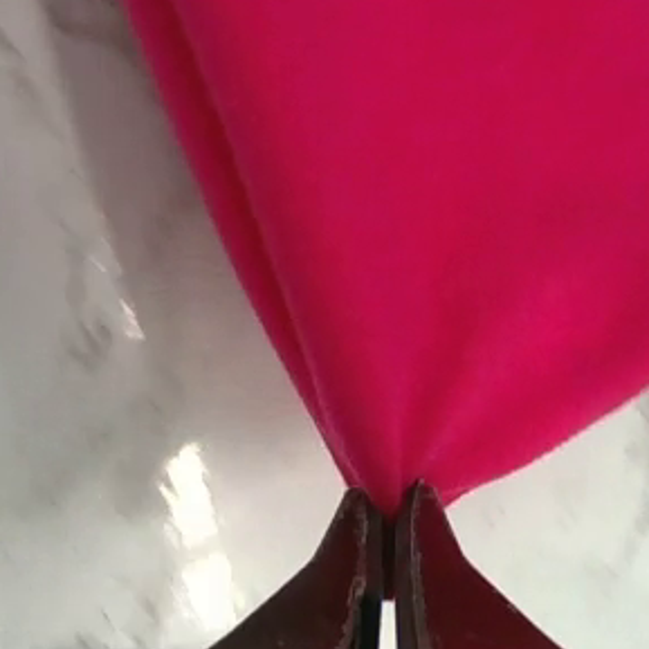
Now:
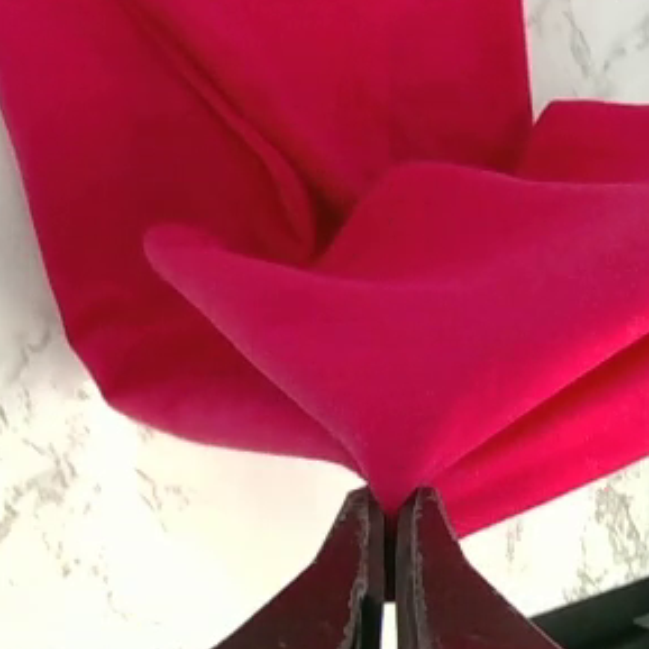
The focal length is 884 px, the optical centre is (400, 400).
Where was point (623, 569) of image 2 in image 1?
out of view
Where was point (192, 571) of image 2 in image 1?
out of view
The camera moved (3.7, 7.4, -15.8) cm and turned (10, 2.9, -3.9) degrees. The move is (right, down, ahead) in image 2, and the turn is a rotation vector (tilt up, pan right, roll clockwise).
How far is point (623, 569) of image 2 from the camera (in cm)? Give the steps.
Same point in image 1: out of view, so can't triangulate
Depth by eye ≈ 48.5 cm
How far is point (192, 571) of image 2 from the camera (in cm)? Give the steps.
Same point in image 1: out of view, so can't triangulate
Depth by eye ≈ 34.4 cm
